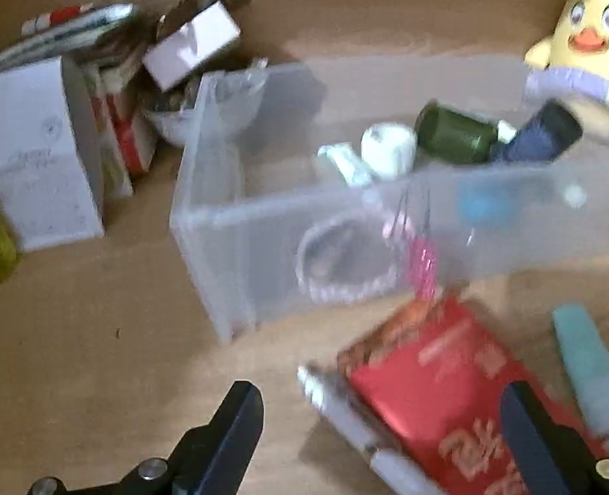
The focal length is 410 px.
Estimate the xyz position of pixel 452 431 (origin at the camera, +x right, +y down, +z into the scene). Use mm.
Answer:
(50, 64, 124)

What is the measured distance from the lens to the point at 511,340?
0.580ft

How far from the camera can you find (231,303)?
0.181 meters

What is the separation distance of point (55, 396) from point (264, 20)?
0.334 m

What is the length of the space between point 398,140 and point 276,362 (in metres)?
0.174

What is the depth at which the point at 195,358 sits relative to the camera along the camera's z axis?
0.191 m

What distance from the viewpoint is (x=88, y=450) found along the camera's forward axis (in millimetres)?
157

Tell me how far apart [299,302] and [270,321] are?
0.019 metres

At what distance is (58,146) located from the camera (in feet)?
0.734

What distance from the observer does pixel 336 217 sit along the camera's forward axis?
0.157 m

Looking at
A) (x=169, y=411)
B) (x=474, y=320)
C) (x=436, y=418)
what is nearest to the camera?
(x=436, y=418)

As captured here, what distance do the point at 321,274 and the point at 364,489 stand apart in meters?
0.094

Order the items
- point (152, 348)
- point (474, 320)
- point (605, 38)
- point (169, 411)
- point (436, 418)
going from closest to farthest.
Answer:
point (436, 418) → point (474, 320) → point (169, 411) → point (152, 348) → point (605, 38)

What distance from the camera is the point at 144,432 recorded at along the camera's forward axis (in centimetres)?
16.4

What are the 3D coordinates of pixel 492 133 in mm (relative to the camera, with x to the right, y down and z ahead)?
(124, -80, 248)

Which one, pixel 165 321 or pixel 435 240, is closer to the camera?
pixel 435 240

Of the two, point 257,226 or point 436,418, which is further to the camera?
point 257,226

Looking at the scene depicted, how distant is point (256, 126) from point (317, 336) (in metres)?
0.166

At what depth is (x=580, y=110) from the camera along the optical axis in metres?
0.228

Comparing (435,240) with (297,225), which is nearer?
(297,225)

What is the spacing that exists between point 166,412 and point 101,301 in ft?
0.301

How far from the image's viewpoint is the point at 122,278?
238 millimetres

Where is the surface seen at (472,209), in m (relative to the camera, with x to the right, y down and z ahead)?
(0.072, -0.017, 0.166)
